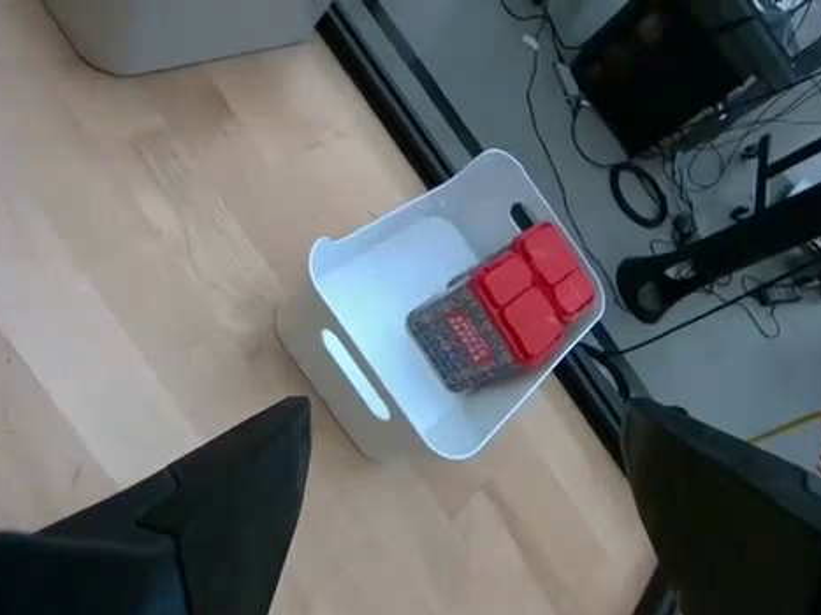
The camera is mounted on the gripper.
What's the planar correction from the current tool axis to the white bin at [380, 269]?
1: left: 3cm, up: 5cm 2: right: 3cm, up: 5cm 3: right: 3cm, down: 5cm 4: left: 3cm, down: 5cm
4
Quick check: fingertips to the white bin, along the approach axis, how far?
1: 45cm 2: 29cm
2
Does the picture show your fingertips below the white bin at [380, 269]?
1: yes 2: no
1
